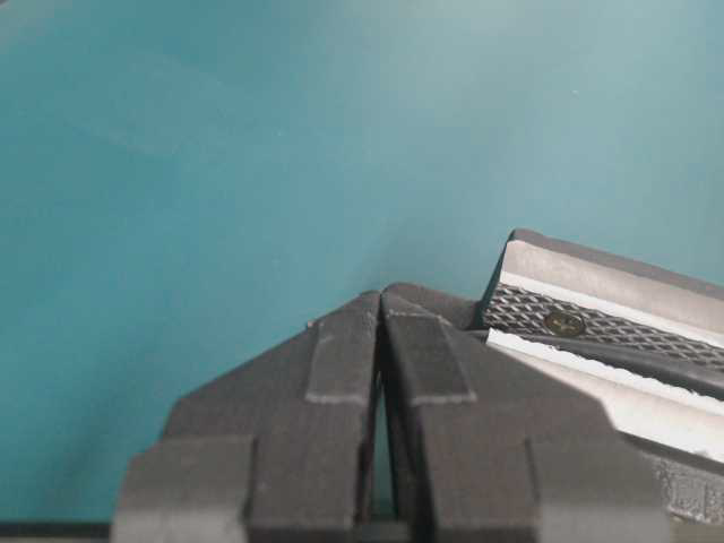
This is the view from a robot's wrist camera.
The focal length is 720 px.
[INFO] camera-to-pixel x=338, y=32 distance: 13.9 inches
[INFO] pixel x=87, y=70 depth value: 12.5 inches
[INFO] depth reading for pixel x=129, y=283: 9.8 inches
[INFO] pixel x=546, y=371 depth from viewpoint: 5.4 inches
